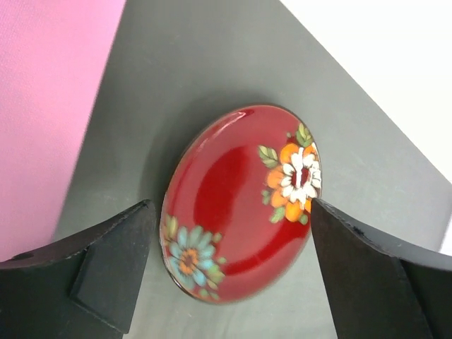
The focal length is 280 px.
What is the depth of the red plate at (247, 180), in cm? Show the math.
Actual span ≈ 15.2 cm
Opposite edges: (211, 301), (268, 105)
Span in the image = √((268 − 211)² + (301 − 105)²) = 204 px
Distance from the camera = focal length × actual span ÷ span in the image = 280 × 15.2 ÷ 204 = 20.9 cm
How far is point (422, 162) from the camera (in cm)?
46.8
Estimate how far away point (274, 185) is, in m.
0.231
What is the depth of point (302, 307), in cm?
32.4
